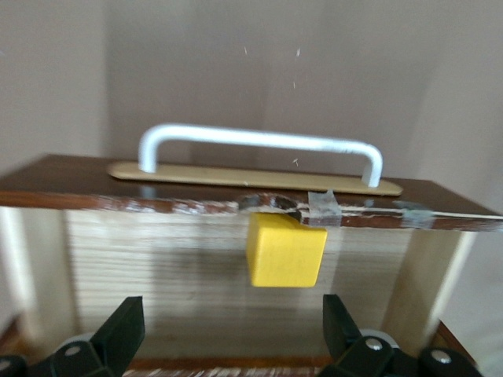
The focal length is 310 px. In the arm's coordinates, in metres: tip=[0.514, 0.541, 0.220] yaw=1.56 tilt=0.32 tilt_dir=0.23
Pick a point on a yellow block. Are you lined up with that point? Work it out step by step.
Yellow block: at (284, 247)
Spot straight below the gripper: (229, 215)
Gap right in the image ≈ 0.036 m
Gap up in the image ≈ 0.000 m
Image right, in the arm's axes = (cos(yaw), sin(yaw)) = (cos(1.56), sin(1.56)) = (0.011, 1.000)
Image up, in the arm's axes = (-sin(yaw), cos(yaw)) = (-1.000, 0.011)
Move = gap right × image right + gap up × image up = 0.036 × (0.011, 1.000) + 0.000 × (-1.000, 0.011) = (0.000, 0.036) m
Target = tip + move = (0.514, 0.541) + (0.000, 0.036) = (0.514, 0.577) m
Distance to move = √(0.000² + 0.036²) = 0.036 m
Lined up (within 0.02 m)? 0.036 ≥ 0.02, so no
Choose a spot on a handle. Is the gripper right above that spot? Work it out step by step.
Handle: at (171, 131)
Spot straight below the gripper: (229, 215)
Gap right in the image ≈ -0.034 m
Gap up in the image ≈ 0.077 m
Image right, in the arm's axes = (cos(yaw), sin(yaw)) = (cos(1.56), sin(1.56)) = (0.011, 1.000)
Image up, in the arm's axes = (-sin(yaw), cos(yaw)) = (-1.000, 0.011)
Move = gap right × image right + gap up × image up = -0.034 × (0.011, 1.000) + 0.077 × (-1.000, 0.011) = (-0.077, -0.033) m
Target = tip + move = (0.514, 0.541) + (-0.077, -0.033) = (0.437, 0.508) m
Distance to move = √((-0.077)² + (-0.033)²) = 0.084 m
Lined up (within 0.02 m)? 0.084 ≥ 0.02, so no
